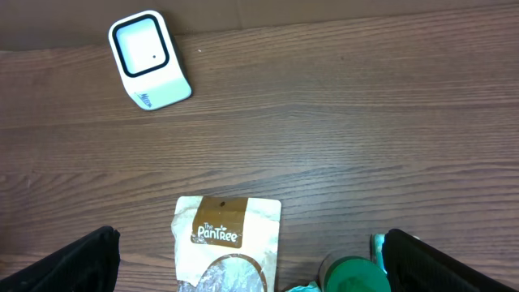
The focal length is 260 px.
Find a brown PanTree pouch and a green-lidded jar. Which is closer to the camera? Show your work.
Brown PanTree pouch: at (224, 227), depth ≈ 33.4 cm
Green-lidded jar: at (350, 274), depth ≈ 25.9 cm
Compare the depths: 25.9 < 33.4
Closer: green-lidded jar
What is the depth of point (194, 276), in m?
0.32
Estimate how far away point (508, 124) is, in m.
0.36
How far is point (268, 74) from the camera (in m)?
0.43
